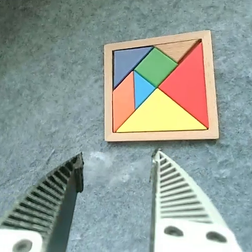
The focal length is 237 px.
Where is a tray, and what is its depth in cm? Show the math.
Location: (161, 135)
Edge pixels: (103, 87), (214, 84)
Size in pixels = sqrt((214 - 103)^2 + (87 - 84)^2) = 111 px
Actual size ≈ 11.9 cm
Distance = focal length * actual size / size in pixels = 237 * 11.9 / 111 = 25.4 cm
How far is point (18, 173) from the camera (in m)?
0.31
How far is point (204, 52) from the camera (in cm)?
25.7
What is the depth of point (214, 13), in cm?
26.9
